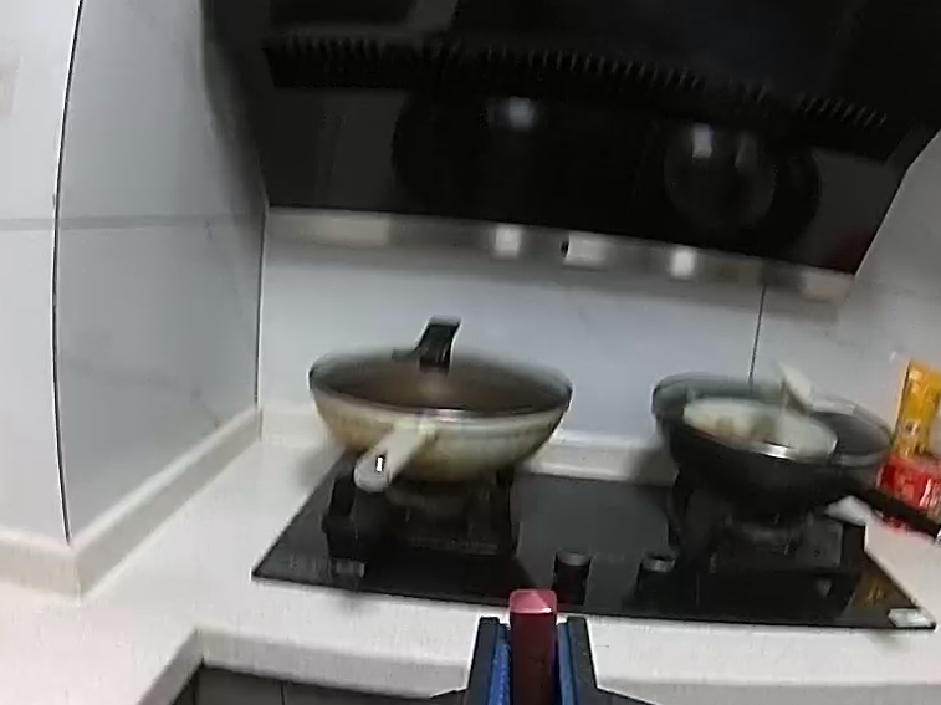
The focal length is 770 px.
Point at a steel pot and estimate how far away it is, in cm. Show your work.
Location: (436, 413)
Endpoints: (422, 335), (472, 477)
Size in pixels = √((472 − 422)² + (477 − 335)²) = 151 px
Actual size ≈ 17.5 cm
Distance from the camera = focal length × actual size ÷ size in pixels = 770 × 17.5 ÷ 151 = 89.2 cm
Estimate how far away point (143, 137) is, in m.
0.689
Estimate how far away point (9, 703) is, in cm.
47.5
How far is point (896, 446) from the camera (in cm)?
118.1
